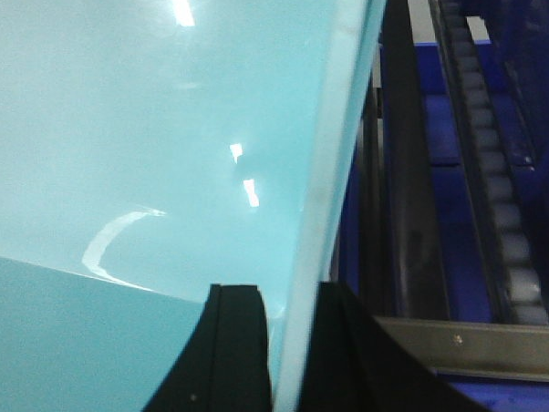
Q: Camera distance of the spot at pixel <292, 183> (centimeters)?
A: approximately 21.7 centimeters
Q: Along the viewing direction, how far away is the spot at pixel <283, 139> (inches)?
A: approximately 8.3 inches
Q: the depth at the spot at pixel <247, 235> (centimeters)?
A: approximately 23.5 centimeters
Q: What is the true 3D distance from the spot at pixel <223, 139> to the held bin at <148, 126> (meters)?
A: approximately 0.037 meters
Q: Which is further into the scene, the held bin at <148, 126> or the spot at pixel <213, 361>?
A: the held bin at <148, 126>
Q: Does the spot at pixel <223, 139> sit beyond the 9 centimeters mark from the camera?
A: yes
